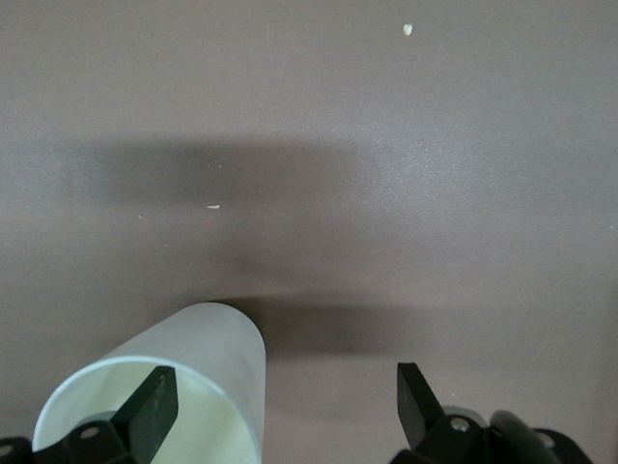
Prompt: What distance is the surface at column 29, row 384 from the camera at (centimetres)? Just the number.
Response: 20.7

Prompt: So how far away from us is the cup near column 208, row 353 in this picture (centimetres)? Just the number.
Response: 13.2

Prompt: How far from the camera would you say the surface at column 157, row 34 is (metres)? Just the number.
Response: 0.177

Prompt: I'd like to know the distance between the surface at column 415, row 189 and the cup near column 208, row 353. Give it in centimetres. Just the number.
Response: 12.2

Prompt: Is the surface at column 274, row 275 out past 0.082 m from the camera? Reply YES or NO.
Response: YES

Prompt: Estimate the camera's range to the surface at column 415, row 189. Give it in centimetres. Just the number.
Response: 18.6

